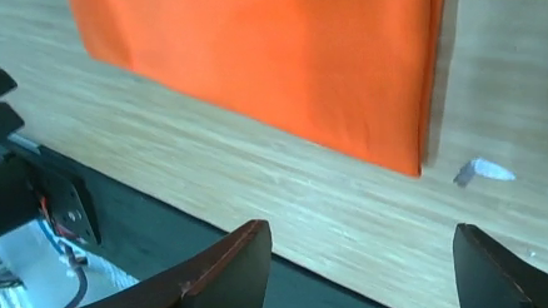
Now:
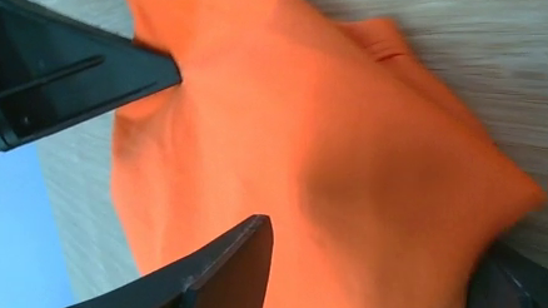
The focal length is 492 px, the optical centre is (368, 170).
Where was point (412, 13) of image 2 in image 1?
out of view
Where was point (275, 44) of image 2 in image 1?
out of view
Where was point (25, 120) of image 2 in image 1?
out of view
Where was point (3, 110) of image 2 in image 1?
out of view
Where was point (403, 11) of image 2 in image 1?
out of view
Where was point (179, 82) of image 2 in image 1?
out of view
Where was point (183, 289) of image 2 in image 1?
on the gripper
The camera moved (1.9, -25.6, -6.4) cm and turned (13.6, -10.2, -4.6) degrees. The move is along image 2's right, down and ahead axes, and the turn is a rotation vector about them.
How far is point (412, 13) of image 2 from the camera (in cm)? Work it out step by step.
In image 1: out of view, so can't triangulate
Estimated depth ≈ 14.5 cm
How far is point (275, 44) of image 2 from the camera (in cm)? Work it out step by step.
In image 1: out of view, so can't triangulate
Estimated depth ≈ 16.4 cm
